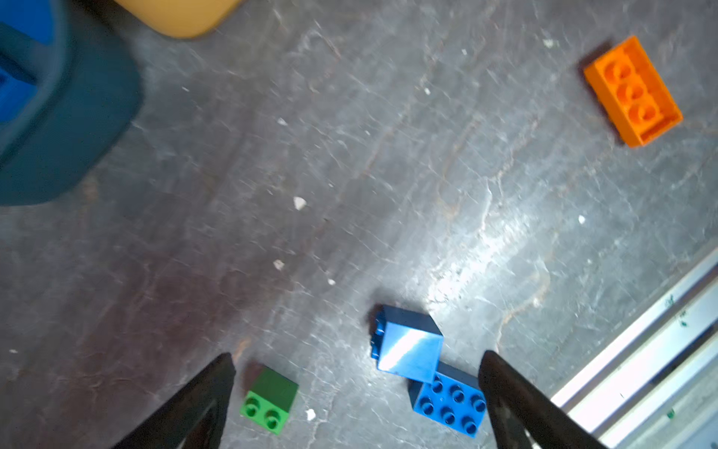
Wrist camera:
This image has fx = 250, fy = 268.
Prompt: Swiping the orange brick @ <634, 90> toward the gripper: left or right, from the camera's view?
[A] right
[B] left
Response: [B]

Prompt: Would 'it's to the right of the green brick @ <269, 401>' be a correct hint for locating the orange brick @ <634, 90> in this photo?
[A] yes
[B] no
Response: [A]

